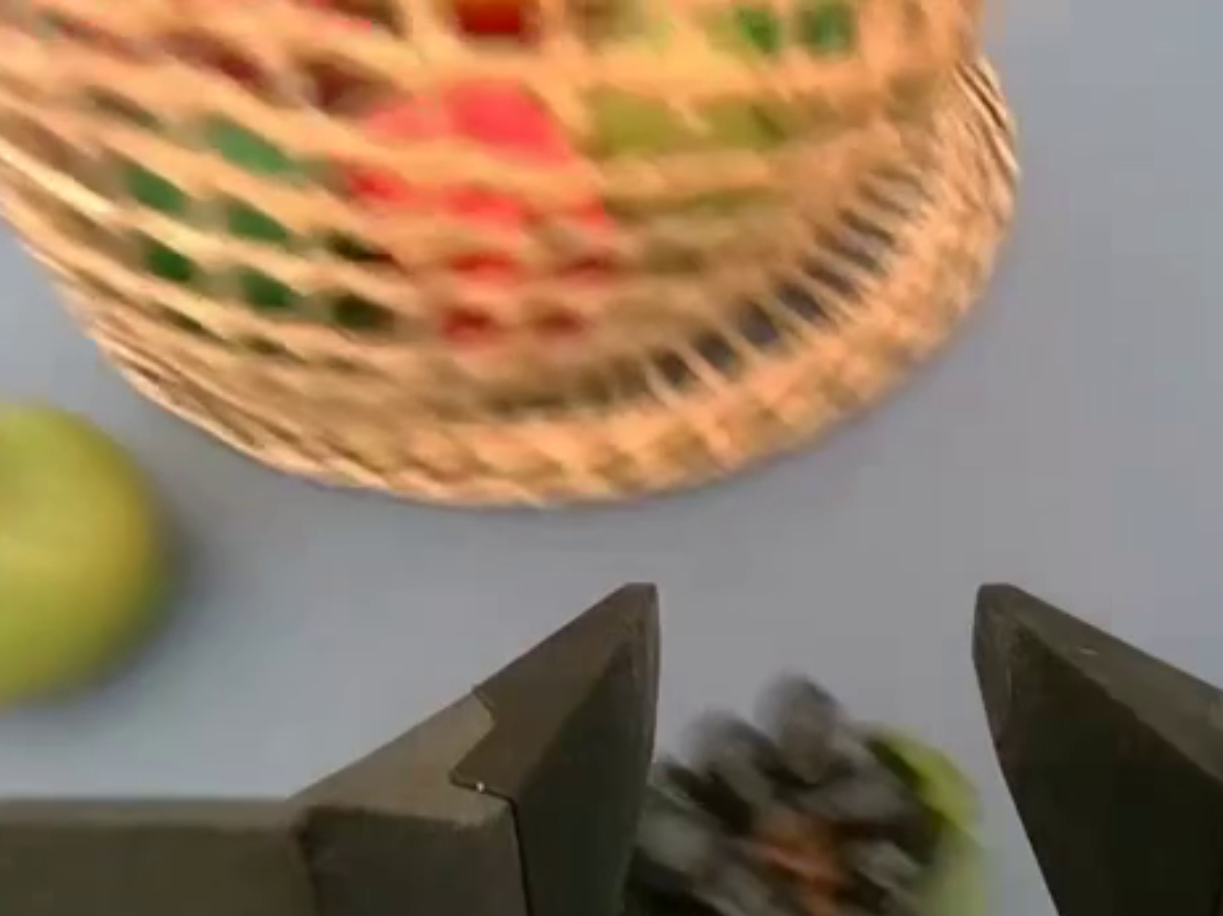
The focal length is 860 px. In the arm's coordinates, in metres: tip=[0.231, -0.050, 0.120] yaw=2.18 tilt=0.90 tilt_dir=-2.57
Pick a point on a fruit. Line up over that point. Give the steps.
Fruit: at (22, 514)
Spot straight below the gripper: (767, 783)
Gap right in the image ~ -0.187 m
Gap up in the image ~ 0.062 m
Image right, in the arm's axes = (cos(yaw), sin(yaw)) = (cos(2.18), sin(2.18)) = (-0.572, 0.820)
Image up, in the arm's axes = (-sin(yaw), cos(yaw)) = (-0.820, -0.572)
Move = gap right * image right + gap up * image up = -0.187 * (-0.572, 0.820) + 0.062 * (-0.820, -0.572) = (0.056, -0.189) m
Goal = tip + move = (0.231, -0.050) + (0.056, -0.189) = (0.287, -0.239) m
Length of the move = sqrt(0.056**2 + (-0.189)**2) = 0.197 m
Lined up already (within 0.02 m)? 0.197 >= 0.02, so no
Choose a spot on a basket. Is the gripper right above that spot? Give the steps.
Basket: at (509, 250)
Spot straight below the gripper: (767, 783)
Gap right in the image ~ -0.063 m
Gap up in the image ~ 0.114 m
Image right, in the arm's axes = (cos(yaw), sin(yaw)) = (cos(2.18), sin(2.18)) = (-0.572, 0.820)
Image up, in the arm's axes = (-sin(yaw), cos(yaw)) = (-0.820, -0.572)
Move = gap right * image right + gap up * image up = -0.063 * (-0.572, 0.820) + 0.114 * (-0.820, -0.572) = (-0.057, -0.117) m
Goal = tip + move = (0.231, -0.050) + (-0.057, -0.117) = (0.174, -0.167) m
Length of the move = sqrt((-0.057)**2 + (-0.117)**2) = 0.130 m
Lined up (within 0.02 m)? 0.130 >= 0.02, so no
